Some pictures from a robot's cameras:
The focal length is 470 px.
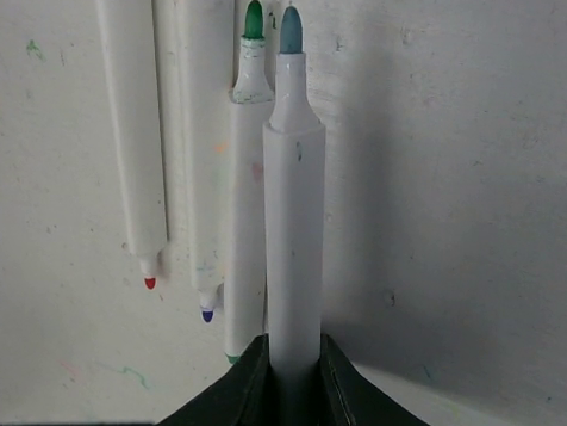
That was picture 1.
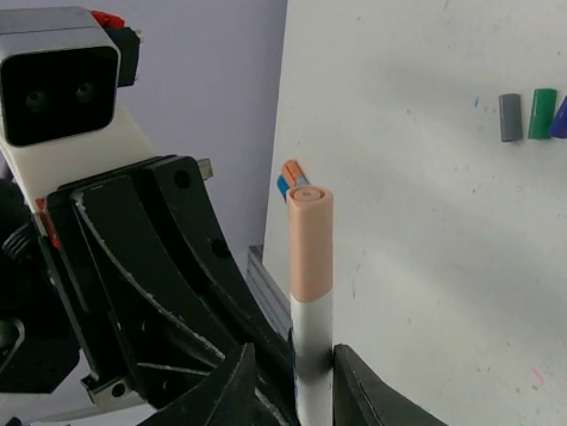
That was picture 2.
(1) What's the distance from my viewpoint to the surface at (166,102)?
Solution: 660 mm
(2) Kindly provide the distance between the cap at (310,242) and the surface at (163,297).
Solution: 79 mm
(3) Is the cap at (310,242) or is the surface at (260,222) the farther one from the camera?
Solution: The surface at (260,222)
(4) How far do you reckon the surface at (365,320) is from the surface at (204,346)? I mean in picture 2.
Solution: 351 mm
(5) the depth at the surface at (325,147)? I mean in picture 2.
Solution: 554 mm
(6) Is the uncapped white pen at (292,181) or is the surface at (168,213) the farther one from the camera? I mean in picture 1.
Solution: The surface at (168,213)
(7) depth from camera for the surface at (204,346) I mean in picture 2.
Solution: 177 mm
